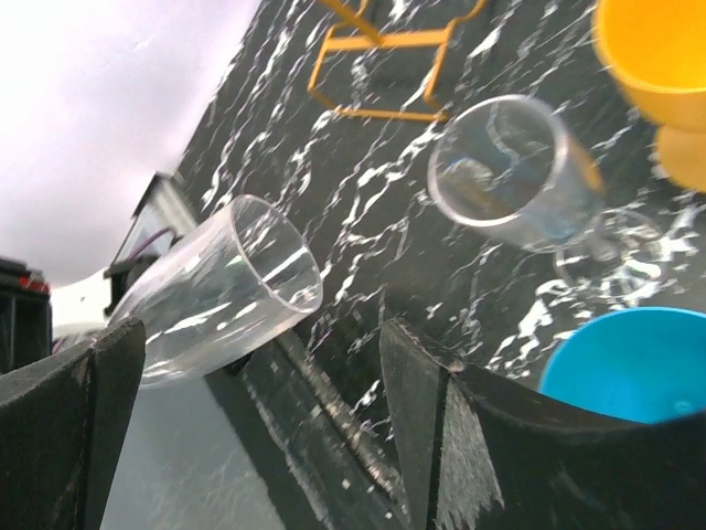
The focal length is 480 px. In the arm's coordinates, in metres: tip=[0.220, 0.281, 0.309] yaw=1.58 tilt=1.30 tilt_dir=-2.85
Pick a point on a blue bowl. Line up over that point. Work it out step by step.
Blue bowl: pixel (653, 363)
Going straight down, the gripper lands at: (558, 375)
Error right in the image ≈ 0.070 m
Error up in the image ≈ -0.004 m
Image right, in the arm's axes = (cos(yaw), sin(yaw)) = (cos(1.58), sin(1.58)) = (-0.009, 1.000)
Image up, in the arm's axes = (-sin(yaw), cos(yaw)) = (-1.000, -0.009)
Move = error right · image right + error up · image up = 0.070 · (-0.009, 1.000) + (-0.004) · (-1.000, -0.009) = (0.003, 0.070) m
Target = tip + move = (0.220, 0.281) + (0.003, 0.070) = (0.223, 0.351) m
Distance to move = √(0.003² + 0.070²) = 0.070 m
Lined up before moving (within 0.02 m)? 0.070 ≥ 0.02, so no
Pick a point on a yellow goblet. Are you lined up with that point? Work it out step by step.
Yellow goblet: pixel (672, 44)
Going straight down, the gripper lands at: (558, 375)
Error right in the image ≈ 0.111 m
Error up in the image ≈ 0.149 m
Image right, in the arm's axes = (cos(yaw), sin(yaw)) = (cos(1.58), sin(1.58)) = (-0.009, 1.000)
Image up, in the arm's axes = (-sin(yaw), cos(yaw)) = (-1.000, -0.009)
Move = error right · image right + error up · image up = 0.111 · (-0.009, 1.000) + 0.149 · (-1.000, -0.009) = (-0.150, 0.110) m
Target = tip + move = (0.220, 0.281) + (-0.150, 0.110) = (0.070, 0.391) m
Distance to move = √((-0.150)² + 0.110²) = 0.186 m
Lined up (within 0.02 m)? 0.186 ≥ 0.02, so no
